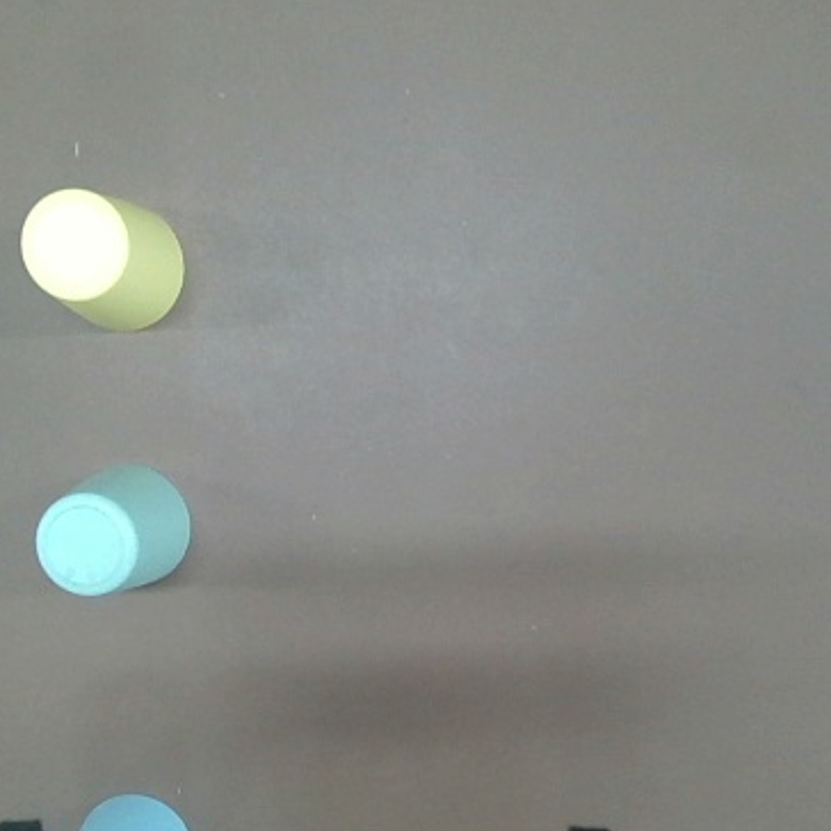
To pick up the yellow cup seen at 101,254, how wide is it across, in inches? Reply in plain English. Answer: For the yellow cup seen at 101,254, the width is 2.5 inches.
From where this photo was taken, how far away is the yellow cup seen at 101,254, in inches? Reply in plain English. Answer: Measured from the camera, the yellow cup seen at 101,254 is 17.8 inches away.
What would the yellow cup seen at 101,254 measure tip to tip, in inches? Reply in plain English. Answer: The actual length of the yellow cup seen at 101,254 is close to 3.8 inches.
